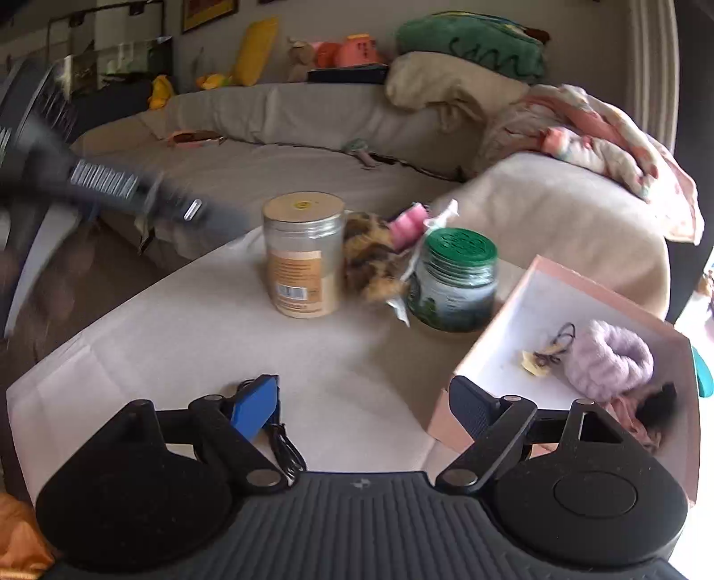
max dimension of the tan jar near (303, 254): 0.117 metres
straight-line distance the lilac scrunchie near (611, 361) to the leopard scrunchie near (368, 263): 0.215 metres
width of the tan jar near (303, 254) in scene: 0.065 metres
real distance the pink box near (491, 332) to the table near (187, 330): 0.265 metres
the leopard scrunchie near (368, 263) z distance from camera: 0.263 metres
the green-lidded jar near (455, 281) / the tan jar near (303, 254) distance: 0.124 metres
